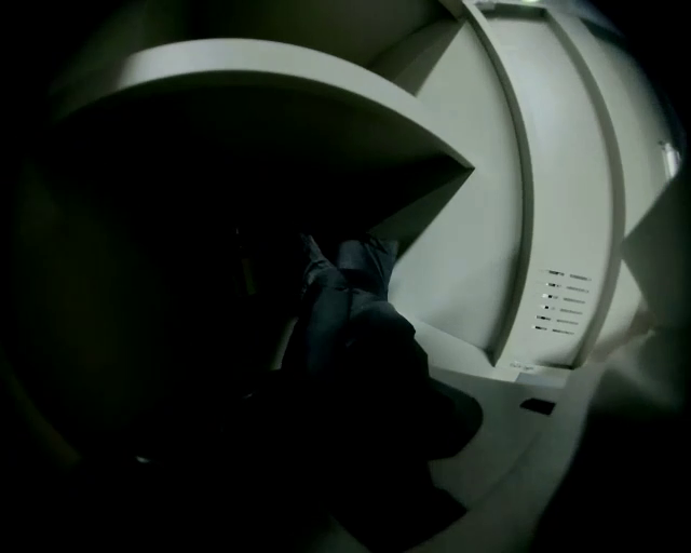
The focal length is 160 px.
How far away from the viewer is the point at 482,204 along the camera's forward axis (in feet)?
0.40

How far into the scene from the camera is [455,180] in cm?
13.7

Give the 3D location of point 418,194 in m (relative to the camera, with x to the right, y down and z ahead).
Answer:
(0.087, -0.101, 0.178)

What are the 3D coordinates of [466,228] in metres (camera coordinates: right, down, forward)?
(0.125, -0.051, 0.145)

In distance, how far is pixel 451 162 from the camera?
13.1cm

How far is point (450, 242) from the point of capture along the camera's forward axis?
0.545 ft

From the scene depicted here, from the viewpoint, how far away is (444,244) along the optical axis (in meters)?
0.17

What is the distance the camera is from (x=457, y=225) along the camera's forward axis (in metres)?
0.15

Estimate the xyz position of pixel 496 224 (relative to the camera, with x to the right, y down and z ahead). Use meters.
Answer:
(0.140, -0.050, 0.118)

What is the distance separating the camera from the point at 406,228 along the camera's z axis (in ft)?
0.69

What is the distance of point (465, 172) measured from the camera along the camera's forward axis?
4.91 inches

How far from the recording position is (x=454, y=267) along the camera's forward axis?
0.17m
